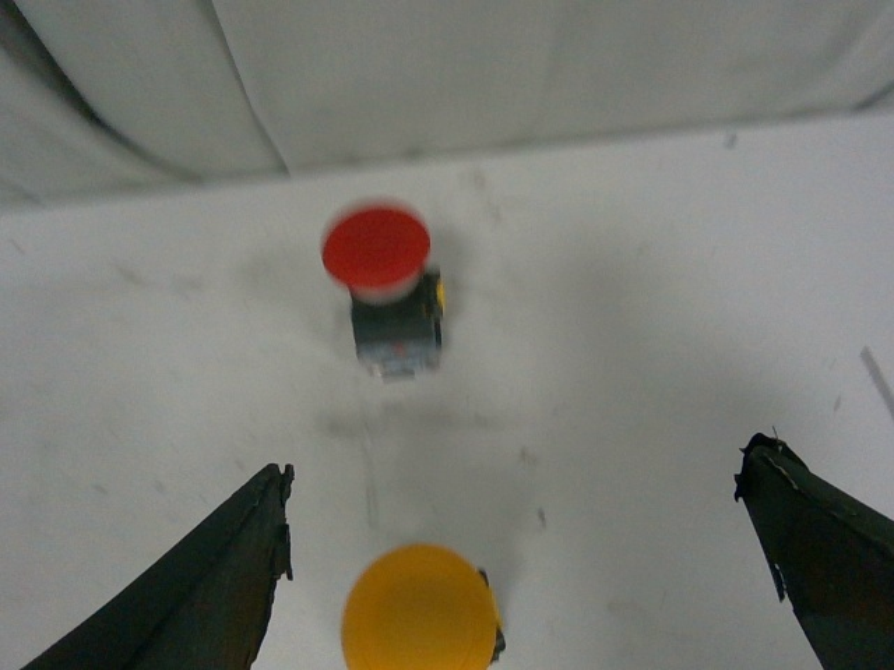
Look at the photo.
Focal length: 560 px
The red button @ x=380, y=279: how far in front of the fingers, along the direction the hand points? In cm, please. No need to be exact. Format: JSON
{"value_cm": 9}
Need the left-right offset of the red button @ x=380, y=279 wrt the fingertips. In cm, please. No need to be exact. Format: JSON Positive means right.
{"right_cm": -3}
